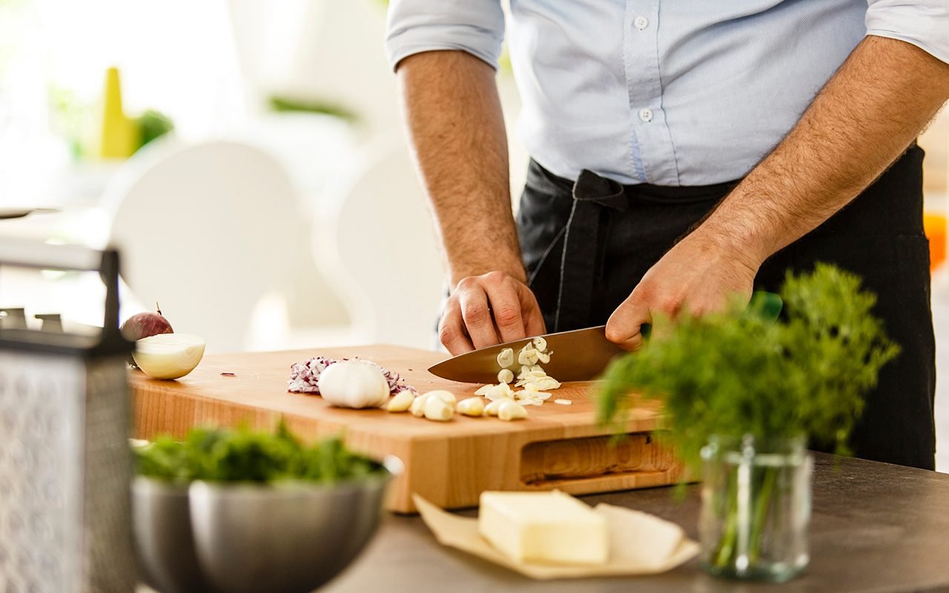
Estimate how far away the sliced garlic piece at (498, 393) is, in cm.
176.7
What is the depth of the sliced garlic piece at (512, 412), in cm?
165.7
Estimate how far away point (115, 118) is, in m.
4.706
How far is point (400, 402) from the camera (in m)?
1.680
